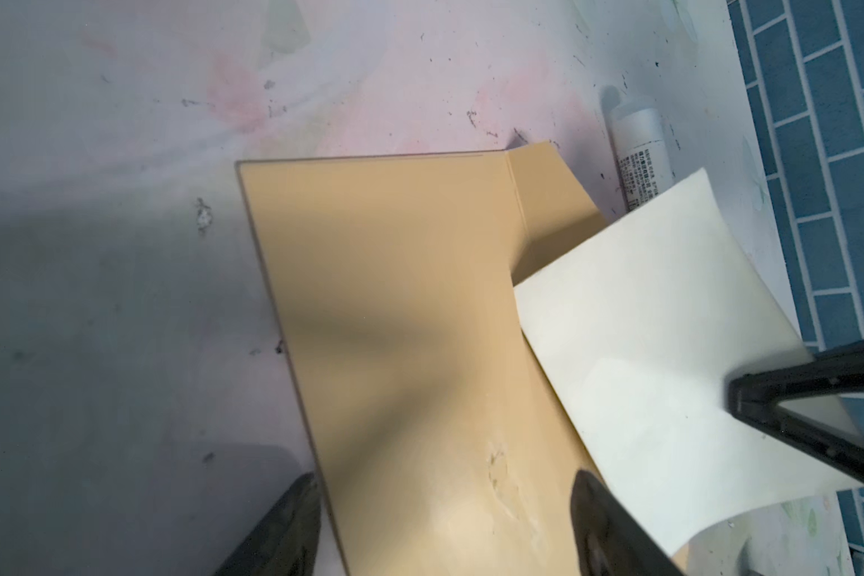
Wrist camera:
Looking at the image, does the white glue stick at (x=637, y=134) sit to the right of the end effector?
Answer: yes
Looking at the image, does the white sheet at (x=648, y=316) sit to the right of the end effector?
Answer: yes
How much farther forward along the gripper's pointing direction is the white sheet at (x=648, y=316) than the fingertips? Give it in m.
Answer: The axial distance from the jaws to the white sheet at (x=648, y=316) is 0.07 metres.
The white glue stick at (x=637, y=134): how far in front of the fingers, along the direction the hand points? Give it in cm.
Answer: Along the gripper's pointing direction, the white glue stick at (x=637, y=134) lies ahead of the fingertips by 16 centimetres.
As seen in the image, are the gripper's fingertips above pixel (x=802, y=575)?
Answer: Yes.
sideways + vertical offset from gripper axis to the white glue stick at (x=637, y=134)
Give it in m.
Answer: The in-plane displacement from the gripper axis to the white glue stick at (x=637, y=134) amounts to 0.11 metres to the right and 0.06 metres up.
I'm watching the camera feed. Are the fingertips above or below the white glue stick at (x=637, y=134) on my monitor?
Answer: In the picture, the fingertips are below the white glue stick at (x=637, y=134).
